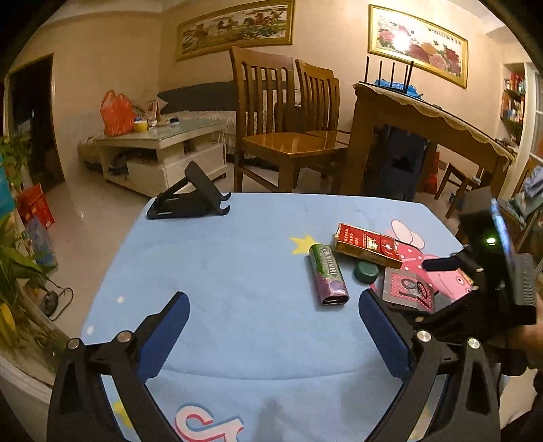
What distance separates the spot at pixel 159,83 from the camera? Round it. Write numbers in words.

two hundred thirty-seven centimetres

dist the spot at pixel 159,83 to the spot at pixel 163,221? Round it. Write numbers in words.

three hundred sixty-two centimetres

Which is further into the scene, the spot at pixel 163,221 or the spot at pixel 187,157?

the spot at pixel 187,157

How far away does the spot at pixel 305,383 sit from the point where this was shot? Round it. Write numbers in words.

fourteen centimetres

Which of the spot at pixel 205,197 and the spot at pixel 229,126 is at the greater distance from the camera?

the spot at pixel 229,126

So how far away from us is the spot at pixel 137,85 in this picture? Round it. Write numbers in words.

two hundred five centimetres

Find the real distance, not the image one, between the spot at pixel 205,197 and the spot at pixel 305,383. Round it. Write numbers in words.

twenty-eight centimetres

